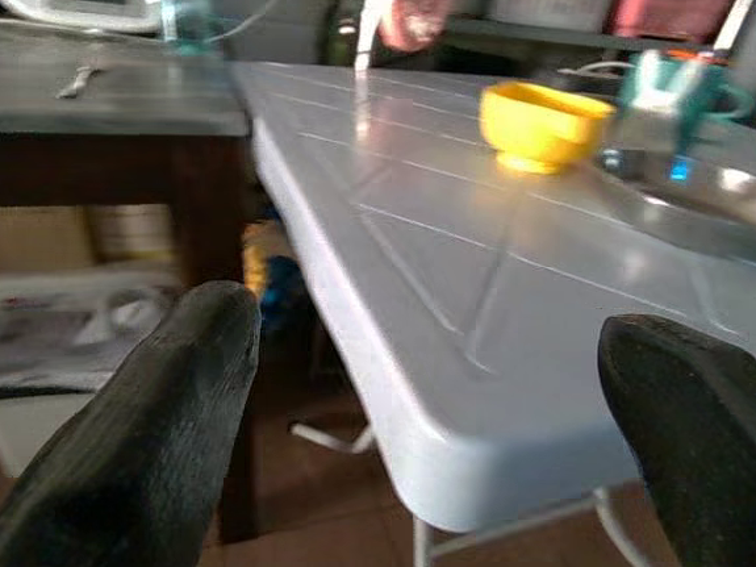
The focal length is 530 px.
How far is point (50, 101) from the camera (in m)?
0.475
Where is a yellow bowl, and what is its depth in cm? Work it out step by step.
Position in the image: (544, 129)
Edge pixels: (480, 116), (598, 143)
Apparent size = √((598 - 480)² + (143 - 116)²) = 121 px
Physical size ≈ 9.9 cm
Distance from the camera = focal length × physical size / apparent size = 530 × 9.9 / 121 = 43.4 cm
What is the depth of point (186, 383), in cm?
6.8
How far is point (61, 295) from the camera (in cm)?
96.6
